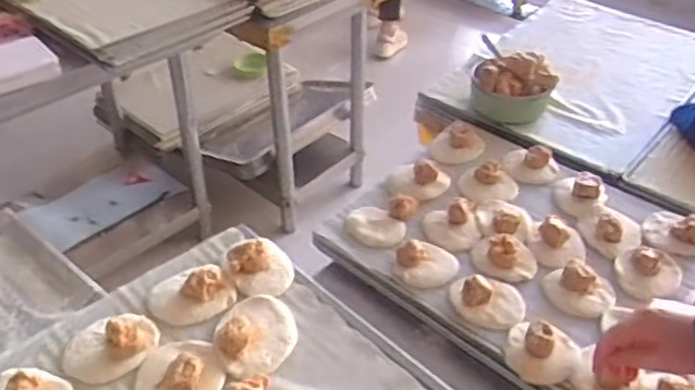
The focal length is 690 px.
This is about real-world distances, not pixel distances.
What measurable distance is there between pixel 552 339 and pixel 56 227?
5.329 ft

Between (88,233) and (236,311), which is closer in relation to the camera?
(236,311)

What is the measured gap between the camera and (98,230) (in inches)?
80.63

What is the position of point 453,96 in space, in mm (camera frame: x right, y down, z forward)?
(197, -183, 1292)

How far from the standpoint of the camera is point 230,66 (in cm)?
256.2

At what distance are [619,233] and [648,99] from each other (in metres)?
0.401

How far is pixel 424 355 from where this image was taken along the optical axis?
92.7cm

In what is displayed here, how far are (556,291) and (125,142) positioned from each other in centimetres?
169.3

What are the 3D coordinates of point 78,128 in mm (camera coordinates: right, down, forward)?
(-914, -228, 2365)

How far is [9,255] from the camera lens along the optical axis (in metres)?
1.205

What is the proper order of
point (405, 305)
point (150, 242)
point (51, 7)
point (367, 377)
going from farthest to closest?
1. point (150, 242)
2. point (51, 7)
3. point (405, 305)
4. point (367, 377)

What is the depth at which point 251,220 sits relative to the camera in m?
2.179

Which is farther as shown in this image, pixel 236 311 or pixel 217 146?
pixel 217 146

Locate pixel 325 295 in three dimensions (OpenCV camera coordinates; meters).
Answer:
(-0.026, 0.118, 0.816)

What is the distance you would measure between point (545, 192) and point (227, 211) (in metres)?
1.266

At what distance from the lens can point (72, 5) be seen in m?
1.631

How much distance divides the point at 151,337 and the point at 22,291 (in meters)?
0.513

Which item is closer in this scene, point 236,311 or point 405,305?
point 236,311

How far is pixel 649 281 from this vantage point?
94.8 centimetres

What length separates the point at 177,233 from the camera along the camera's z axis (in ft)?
6.716

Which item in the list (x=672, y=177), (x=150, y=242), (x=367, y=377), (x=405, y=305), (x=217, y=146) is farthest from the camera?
(x=217, y=146)

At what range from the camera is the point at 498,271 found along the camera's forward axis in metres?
0.965

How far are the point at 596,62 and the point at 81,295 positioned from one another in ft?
3.464
